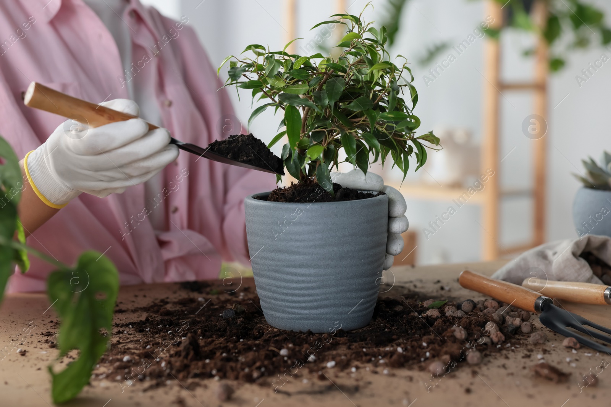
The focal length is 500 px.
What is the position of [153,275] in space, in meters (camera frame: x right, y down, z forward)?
(-0.35, 0.17, 1.14)

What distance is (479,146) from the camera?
2.57 m

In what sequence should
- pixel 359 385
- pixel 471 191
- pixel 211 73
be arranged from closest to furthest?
pixel 359 385 → pixel 211 73 → pixel 471 191

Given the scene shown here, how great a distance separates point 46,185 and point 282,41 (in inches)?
103

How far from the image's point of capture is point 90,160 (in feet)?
2.55

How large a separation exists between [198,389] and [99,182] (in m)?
0.43

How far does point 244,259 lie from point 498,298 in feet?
2.33

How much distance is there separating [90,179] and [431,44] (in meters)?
2.53

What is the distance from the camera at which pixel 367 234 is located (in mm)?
694

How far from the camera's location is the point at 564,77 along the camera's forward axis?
2.64 meters

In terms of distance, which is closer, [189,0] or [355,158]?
[355,158]

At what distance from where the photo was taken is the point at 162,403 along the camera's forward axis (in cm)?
52

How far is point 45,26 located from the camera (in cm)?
112

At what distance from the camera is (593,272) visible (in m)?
0.95

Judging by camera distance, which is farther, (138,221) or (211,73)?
(211,73)

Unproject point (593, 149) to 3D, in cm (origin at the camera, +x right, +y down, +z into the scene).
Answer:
(151, -28, 260)

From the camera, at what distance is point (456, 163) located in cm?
258

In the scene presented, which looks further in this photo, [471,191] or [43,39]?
[471,191]

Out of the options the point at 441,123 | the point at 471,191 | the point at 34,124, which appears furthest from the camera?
the point at 441,123

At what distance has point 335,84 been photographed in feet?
2.20

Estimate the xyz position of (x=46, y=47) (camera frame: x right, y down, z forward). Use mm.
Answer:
(-583, -351, 1117)

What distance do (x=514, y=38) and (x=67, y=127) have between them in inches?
101

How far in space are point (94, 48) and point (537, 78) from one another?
2.24m
